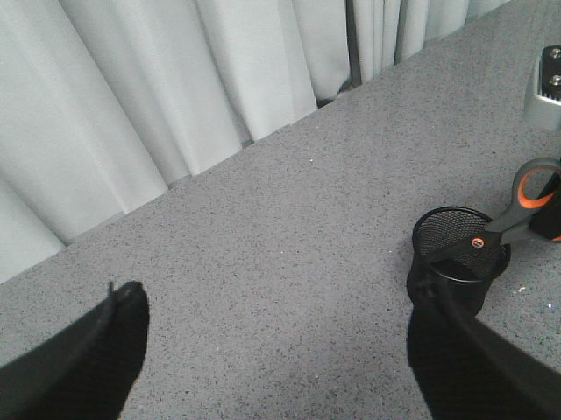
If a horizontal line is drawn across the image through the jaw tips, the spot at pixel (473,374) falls below it.
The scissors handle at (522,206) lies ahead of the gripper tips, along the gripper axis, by 24.8 cm.
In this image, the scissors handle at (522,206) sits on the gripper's right.
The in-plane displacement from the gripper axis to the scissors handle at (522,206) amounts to 21.2 cm right and 7.1 cm down.
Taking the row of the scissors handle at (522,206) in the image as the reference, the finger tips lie below it.
